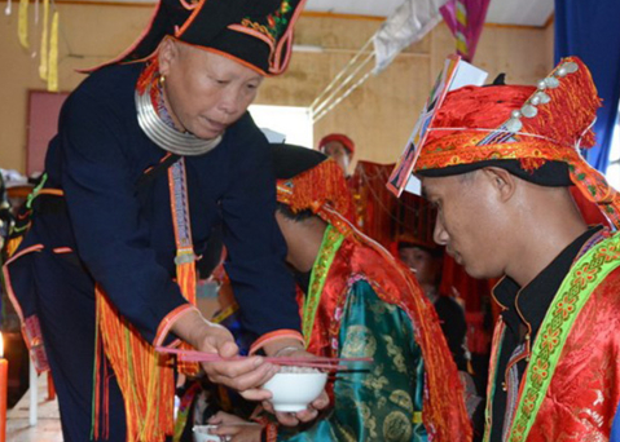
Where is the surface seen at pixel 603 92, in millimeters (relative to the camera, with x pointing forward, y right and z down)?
(4741, 1599, -700)

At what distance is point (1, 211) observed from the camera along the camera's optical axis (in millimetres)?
5405

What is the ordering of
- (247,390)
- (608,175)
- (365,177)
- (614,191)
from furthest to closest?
(608,175) > (365,177) > (247,390) > (614,191)

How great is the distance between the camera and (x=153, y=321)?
5.36 feet

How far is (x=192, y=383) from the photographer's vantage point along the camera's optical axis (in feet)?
9.90

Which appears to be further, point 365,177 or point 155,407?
point 365,177

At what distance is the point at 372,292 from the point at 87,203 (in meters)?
0.64

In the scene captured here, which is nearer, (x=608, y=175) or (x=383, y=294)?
(x=383, y=294)

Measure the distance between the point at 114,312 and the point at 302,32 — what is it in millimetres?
7575

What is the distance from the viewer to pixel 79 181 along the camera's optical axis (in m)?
1.72

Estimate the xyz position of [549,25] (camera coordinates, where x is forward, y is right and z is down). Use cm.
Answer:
(932, 256, -210)

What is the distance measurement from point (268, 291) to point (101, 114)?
1.79 ft

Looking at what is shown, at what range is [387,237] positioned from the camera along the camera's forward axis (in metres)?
4.25

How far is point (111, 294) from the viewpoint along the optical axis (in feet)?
5.46

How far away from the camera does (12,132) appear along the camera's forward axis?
8.35 meters

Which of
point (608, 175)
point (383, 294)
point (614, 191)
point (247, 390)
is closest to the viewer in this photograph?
point (614, 191)

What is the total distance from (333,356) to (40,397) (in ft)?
7.62

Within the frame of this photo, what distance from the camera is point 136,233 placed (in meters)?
1.73

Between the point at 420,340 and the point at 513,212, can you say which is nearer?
the point at 513,212

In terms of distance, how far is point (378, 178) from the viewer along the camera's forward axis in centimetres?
480

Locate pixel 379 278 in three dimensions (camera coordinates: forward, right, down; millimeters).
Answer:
(1896, 155, 129)

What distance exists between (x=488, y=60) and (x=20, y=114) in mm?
5020

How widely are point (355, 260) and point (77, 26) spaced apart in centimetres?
740
